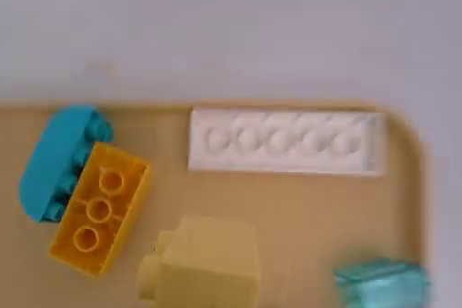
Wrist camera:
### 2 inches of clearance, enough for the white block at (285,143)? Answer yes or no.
Yes.

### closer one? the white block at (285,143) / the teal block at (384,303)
The teal block.

